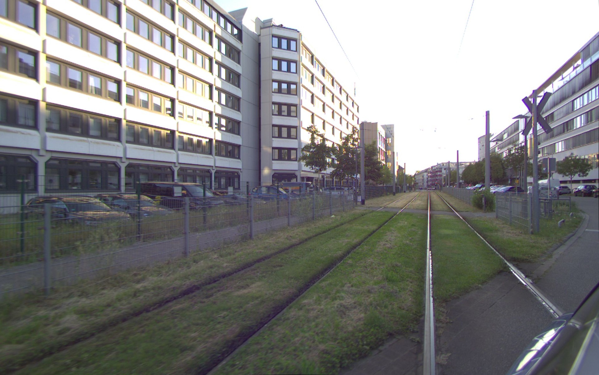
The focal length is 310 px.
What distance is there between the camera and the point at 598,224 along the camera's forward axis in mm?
11963

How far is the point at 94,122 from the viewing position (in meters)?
24.6

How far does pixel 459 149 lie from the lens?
44713mm

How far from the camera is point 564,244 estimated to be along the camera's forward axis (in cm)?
784

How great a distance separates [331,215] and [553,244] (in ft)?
28.7

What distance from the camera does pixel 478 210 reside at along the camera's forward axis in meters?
17.6

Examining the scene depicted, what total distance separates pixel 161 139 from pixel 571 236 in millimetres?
30663

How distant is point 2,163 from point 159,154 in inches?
464

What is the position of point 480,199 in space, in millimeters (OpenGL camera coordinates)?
(11136, -895, -18629)

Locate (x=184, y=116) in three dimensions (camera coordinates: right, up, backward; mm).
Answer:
(-11909, 6977, -33359)

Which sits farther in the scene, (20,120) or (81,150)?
(81,150)

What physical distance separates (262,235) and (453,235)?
5.56m

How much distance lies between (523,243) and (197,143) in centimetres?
3783

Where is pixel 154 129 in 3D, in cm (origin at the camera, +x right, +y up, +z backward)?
(-1366, 505, -3001)

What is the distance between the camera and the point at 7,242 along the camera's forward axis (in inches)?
241

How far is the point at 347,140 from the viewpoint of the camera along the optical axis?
35.4 metres

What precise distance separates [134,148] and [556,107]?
78.1m

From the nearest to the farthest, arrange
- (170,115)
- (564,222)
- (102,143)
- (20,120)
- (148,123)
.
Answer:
1. (564,222)
2. (20,120)
3. (102,143)
4. (148,123)
5. (170,115)

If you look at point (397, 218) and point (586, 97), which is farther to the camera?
point (586, 97)

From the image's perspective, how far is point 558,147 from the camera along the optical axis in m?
63.2

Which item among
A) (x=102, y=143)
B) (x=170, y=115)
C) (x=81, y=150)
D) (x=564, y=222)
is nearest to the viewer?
(x=564, y=222)

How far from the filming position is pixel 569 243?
7.95 meters

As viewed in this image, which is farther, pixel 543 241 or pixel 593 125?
pixel 593 125
